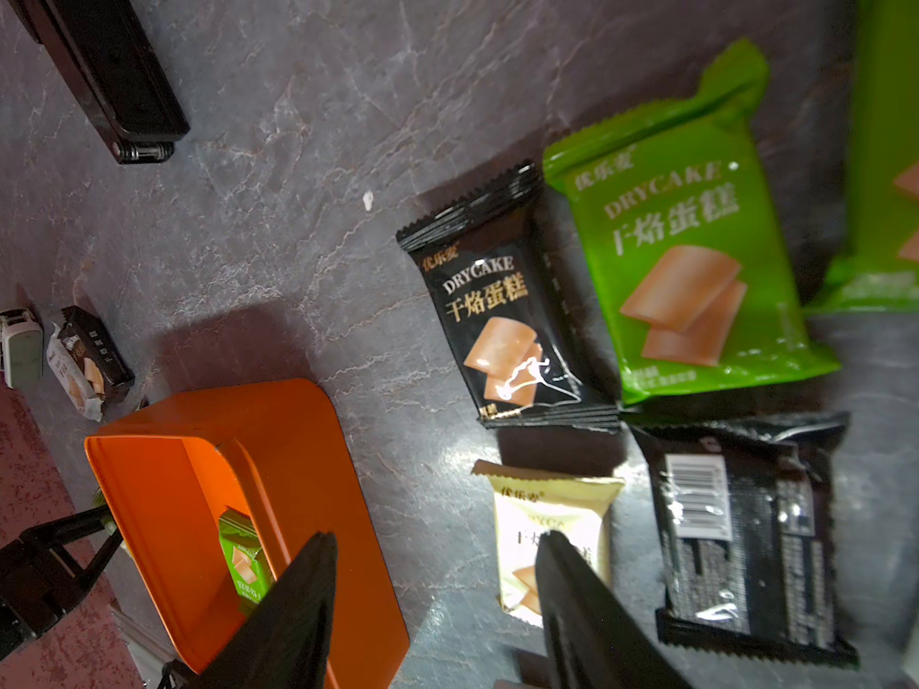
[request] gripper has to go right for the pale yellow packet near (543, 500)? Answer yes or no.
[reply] Yes
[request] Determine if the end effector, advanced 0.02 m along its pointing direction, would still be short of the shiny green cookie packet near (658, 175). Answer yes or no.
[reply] Yes
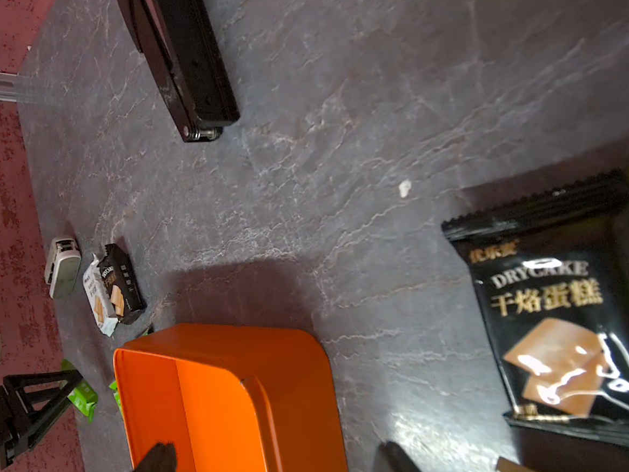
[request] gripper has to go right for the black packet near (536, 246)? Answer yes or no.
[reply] Yes
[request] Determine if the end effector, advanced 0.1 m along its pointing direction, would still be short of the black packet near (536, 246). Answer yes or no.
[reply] No
